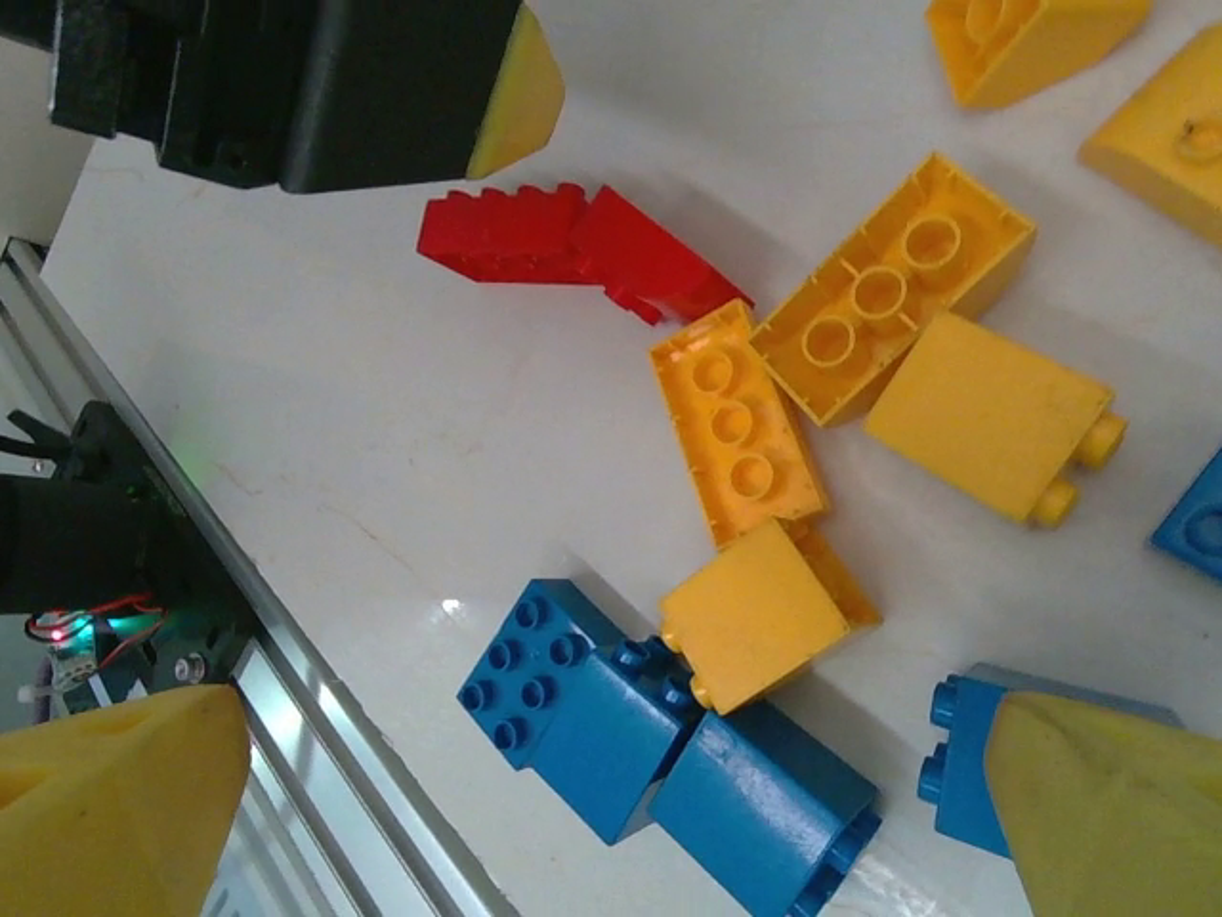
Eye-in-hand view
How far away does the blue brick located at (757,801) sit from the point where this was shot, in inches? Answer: 6.7 in.
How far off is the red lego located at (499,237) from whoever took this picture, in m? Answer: 0.237 m.
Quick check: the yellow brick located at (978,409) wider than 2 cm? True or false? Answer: True.
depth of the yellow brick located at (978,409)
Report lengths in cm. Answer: 15.6 cm.
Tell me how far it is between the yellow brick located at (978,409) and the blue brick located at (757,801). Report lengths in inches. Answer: 3.9 in.
